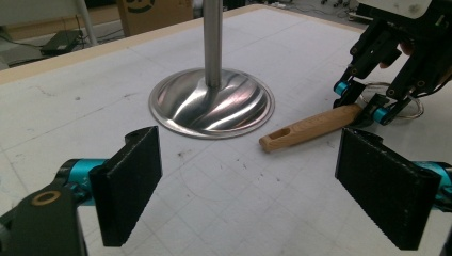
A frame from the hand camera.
### Can I get the width of the handle, in cm? Roughly is fine. Just the number.
2

